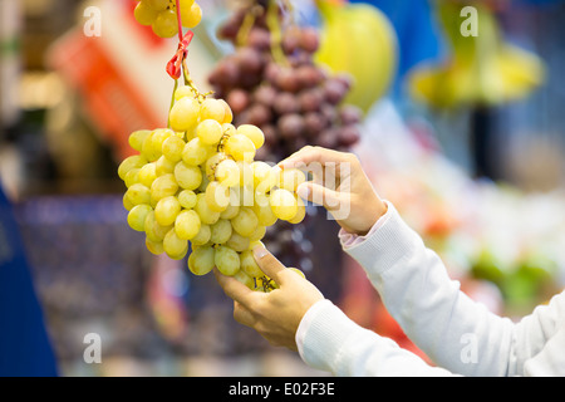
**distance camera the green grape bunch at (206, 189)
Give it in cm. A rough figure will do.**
Depth: 89 centimetres.

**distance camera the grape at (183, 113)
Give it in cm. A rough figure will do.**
Depth: 89 centimetres.

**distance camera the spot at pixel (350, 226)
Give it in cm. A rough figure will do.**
Depth: 104 centimetres.

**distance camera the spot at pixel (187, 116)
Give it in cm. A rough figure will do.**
Depth: 89 centimetres.

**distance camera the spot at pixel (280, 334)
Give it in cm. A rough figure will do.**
Depth: 93 centimetres.

